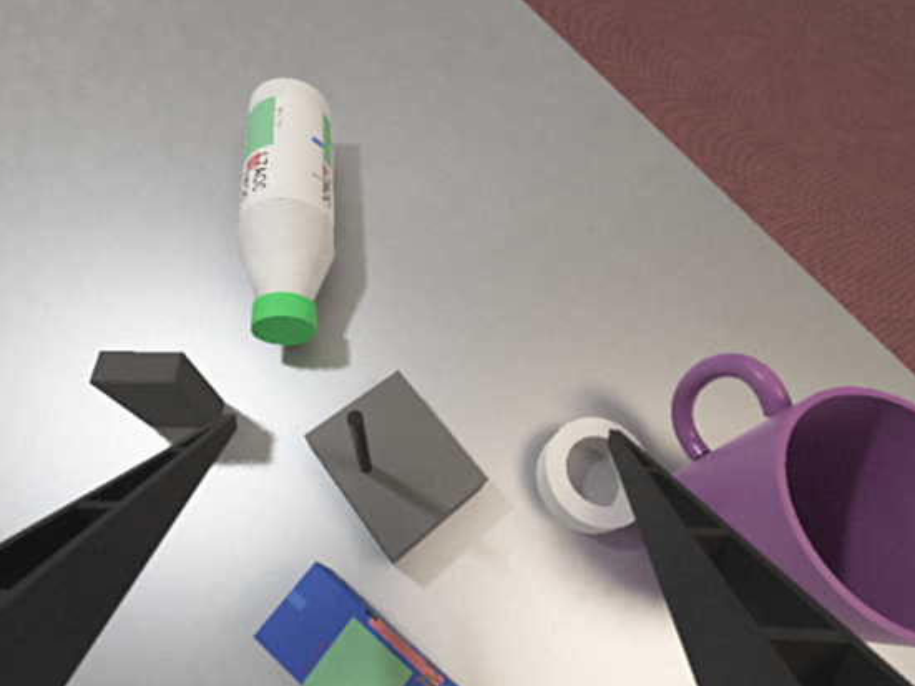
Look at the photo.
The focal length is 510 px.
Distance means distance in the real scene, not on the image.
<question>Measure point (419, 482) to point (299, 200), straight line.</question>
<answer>~0.150 metres</answer>
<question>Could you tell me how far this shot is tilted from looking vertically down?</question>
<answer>~28 deg</answer>
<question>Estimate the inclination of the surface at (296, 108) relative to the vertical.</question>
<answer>~72 deg</answer>
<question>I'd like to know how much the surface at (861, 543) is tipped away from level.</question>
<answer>~88 deg</answer>
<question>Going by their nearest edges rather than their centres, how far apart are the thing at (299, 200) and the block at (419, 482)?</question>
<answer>~0.041 metres</answer>
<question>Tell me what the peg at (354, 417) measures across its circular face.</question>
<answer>~0.005 metres</answer>
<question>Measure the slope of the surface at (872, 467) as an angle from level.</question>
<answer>~88 deg</answer>
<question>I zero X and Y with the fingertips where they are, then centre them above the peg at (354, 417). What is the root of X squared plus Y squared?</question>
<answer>~0.024 metres</answer>
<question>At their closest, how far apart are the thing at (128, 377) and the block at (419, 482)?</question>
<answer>~0.045 metres</answer>
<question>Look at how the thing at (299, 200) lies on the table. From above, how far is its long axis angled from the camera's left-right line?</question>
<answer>~83 deg</answer>
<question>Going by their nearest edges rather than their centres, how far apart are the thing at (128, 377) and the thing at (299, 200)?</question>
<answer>~0.029 metres</answer>
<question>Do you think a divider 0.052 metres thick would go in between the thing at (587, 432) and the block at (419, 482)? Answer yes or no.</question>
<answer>No</answer>
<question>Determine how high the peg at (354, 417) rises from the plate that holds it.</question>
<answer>~0.066 metres</answer>
